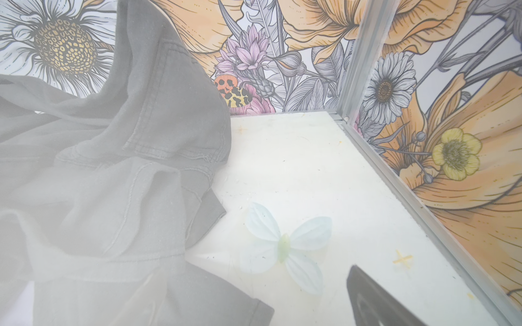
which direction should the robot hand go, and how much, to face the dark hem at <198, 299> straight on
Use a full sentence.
The sideways and vertical offset from the gripper's axis to the dark hem at <198, 299> is 0.045 meters left and 0.064 meters down.
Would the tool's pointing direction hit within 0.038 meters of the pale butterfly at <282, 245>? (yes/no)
No
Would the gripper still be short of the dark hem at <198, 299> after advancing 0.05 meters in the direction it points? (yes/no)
No
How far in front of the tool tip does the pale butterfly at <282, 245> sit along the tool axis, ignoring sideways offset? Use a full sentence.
The forward distance from the fingertips along the gripper's pointing direction to the pale butterfly at <282, 245> is 0.085 meters.
